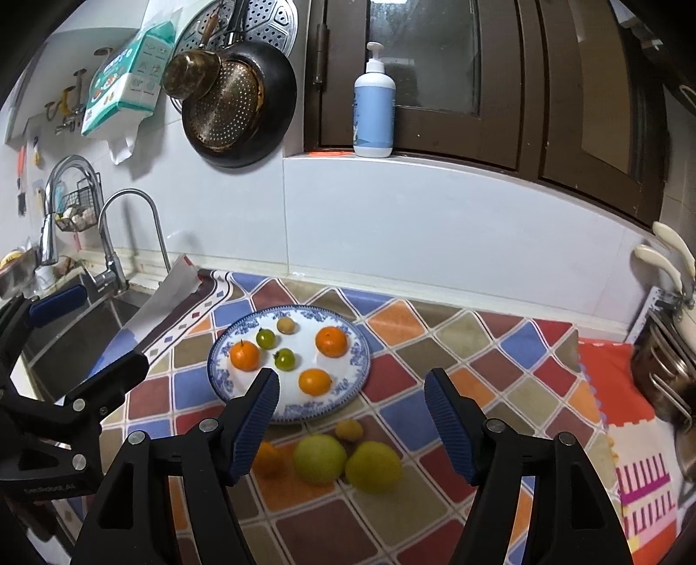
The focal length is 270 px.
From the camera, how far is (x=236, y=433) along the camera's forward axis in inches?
2.82

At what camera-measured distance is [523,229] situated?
1.089 ft

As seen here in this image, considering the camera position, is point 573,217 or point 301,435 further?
point 573,217

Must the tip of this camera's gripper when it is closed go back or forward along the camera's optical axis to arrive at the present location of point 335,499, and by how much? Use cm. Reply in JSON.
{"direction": "forward", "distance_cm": 6.7}

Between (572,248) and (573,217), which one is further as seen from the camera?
(572,248)

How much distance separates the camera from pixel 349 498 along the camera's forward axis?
7.78 inches

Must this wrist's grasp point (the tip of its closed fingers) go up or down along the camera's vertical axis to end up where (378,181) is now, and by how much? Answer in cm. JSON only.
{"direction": "up", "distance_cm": 20.3}

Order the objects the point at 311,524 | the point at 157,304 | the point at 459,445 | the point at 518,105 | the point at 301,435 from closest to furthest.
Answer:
the point at 459,445 → the point at 311,524 → the point at 301,435 → the point at 518,105 → the point at 157,304

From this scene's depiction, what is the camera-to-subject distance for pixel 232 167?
0.385 meters

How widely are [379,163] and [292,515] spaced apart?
42.8cm

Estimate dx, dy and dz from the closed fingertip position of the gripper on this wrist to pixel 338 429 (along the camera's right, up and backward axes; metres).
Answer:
(-0.015, -0.096, -0.120)

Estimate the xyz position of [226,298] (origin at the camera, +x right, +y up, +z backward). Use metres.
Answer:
(-0.240, 0.000, -0.475)

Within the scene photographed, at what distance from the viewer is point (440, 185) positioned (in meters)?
0.336

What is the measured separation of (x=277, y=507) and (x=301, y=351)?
0.215m

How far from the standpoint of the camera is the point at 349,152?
0.384 meters

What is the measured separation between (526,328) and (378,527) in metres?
0.360

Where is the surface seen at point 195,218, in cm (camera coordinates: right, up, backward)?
(-31.8, 16.4, -46.1)

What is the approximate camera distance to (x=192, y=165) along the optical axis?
0.399 meters

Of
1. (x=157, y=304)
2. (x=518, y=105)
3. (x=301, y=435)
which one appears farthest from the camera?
(x=157, y=304)

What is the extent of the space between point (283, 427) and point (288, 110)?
41.8cm

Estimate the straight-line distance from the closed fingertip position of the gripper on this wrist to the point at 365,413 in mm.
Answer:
182

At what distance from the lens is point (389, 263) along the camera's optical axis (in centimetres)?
41.9

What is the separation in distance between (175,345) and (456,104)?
0.595 meters

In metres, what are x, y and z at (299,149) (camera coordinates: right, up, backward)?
(-0.089, 0.255, -0.400)

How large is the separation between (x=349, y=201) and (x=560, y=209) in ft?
1.081

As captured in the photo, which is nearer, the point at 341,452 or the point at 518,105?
the point at 341,452

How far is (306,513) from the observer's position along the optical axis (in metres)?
0.181
